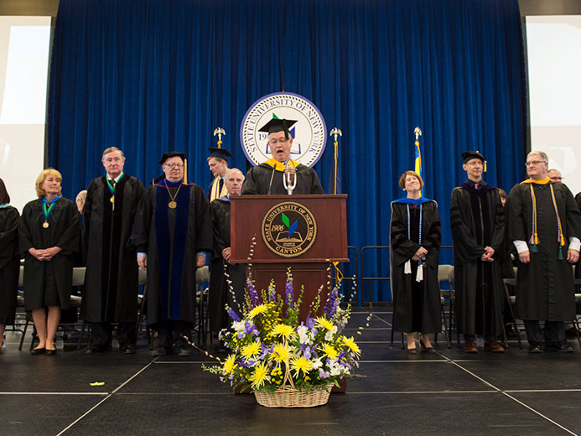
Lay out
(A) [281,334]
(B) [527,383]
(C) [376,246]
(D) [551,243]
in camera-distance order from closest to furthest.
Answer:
(A) [281,334] → (B) [527,383] → (D) [551,243] → (C) [376,246]

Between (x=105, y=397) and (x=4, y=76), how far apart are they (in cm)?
656

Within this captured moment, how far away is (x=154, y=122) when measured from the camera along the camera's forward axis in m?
8.42

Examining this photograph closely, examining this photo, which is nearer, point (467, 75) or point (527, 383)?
point (527, 383)

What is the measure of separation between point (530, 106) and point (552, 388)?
6068 millimetres

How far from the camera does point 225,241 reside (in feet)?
15.7

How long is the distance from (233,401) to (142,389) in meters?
0.59

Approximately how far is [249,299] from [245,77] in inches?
250

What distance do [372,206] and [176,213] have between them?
14.8ft

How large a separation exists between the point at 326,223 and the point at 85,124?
6.65m

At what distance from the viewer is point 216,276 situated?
4806mm

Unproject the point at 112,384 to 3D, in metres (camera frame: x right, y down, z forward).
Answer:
(-0.99, 0.92, 3.19)

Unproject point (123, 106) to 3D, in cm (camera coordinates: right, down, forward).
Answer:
(-244, -164, 841)

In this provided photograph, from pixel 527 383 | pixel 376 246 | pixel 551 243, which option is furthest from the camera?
pixel 376 246

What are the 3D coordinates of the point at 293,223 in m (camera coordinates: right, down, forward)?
(0.02, 0.03, 2.81)

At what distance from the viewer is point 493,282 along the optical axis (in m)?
4.56

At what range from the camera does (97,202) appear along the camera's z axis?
459 centimetres

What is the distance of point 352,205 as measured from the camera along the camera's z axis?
27.6 feet

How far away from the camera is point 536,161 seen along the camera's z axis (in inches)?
179

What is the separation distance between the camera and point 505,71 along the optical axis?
8.72 metres

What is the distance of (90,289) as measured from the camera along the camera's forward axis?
14.7ft

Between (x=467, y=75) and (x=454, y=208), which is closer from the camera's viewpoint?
(x=454, y=208)
